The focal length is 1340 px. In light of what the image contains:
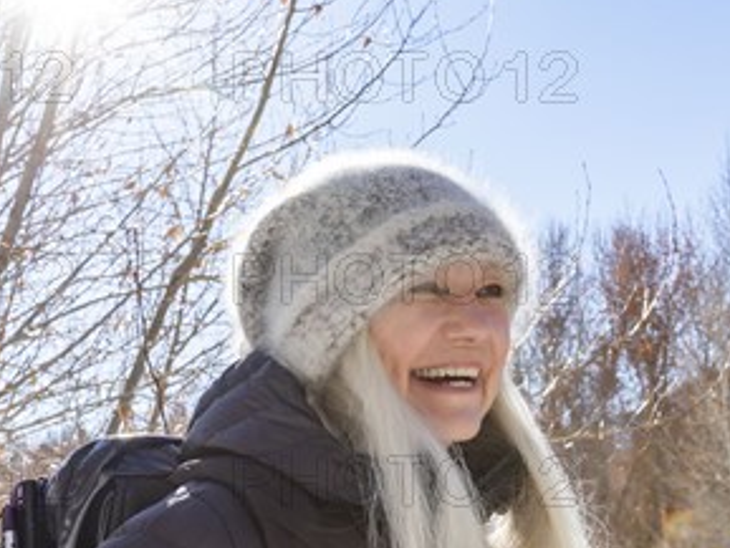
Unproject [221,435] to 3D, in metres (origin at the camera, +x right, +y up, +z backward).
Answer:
(-0.16, -0.18, -1.52)

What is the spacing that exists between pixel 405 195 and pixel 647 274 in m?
4.64

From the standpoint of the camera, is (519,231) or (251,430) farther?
(519,231)

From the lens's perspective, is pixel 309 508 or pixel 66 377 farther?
pixel 66 377

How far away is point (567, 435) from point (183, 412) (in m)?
1.26

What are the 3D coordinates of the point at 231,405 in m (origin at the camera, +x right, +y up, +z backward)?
(-0.16, -0.16, -1.59)

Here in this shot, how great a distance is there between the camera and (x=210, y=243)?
4065 millimetres

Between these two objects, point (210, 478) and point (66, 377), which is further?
point (66, 377)

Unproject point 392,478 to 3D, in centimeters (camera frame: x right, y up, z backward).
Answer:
(3, -24, -157)

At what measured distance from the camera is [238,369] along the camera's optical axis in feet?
5.58

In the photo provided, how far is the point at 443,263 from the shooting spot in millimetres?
1790

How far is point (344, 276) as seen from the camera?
1753 millimetres

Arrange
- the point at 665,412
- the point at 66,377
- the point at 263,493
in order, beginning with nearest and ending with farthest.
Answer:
the point at 263,493, the point at 66,377, the point at 665,412

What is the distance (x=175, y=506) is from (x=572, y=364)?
2984 mm

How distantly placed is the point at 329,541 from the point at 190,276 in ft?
8.60

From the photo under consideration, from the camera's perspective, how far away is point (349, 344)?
172 cm

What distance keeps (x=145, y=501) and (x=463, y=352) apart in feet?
1.51

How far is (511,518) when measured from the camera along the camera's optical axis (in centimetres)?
189

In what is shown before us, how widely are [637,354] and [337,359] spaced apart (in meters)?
3.28

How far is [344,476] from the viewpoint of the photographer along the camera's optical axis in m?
1.51

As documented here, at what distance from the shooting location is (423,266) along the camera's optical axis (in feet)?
5.81

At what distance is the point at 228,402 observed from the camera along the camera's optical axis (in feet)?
5.24

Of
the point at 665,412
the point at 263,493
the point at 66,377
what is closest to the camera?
the point at 263,493
